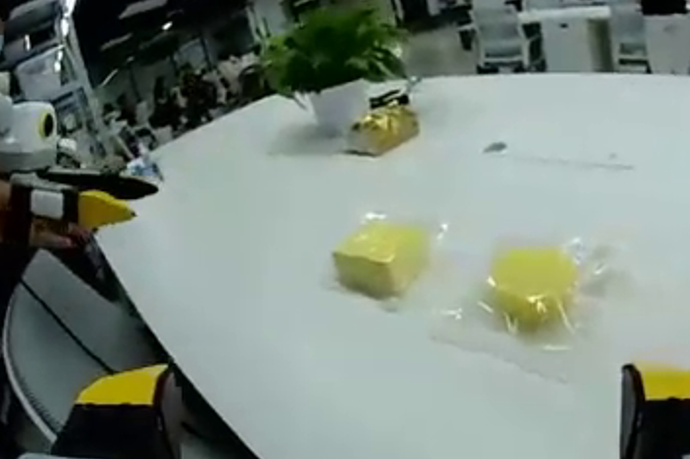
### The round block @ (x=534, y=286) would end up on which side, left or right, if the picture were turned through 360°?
Right

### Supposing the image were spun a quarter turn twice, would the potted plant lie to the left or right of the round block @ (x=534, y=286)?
Right

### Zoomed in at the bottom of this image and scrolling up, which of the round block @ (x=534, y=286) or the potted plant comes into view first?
The round block

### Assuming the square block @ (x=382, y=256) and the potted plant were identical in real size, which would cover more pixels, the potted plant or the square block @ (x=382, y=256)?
The square block

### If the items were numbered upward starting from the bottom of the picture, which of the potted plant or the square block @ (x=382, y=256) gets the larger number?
The potted plant

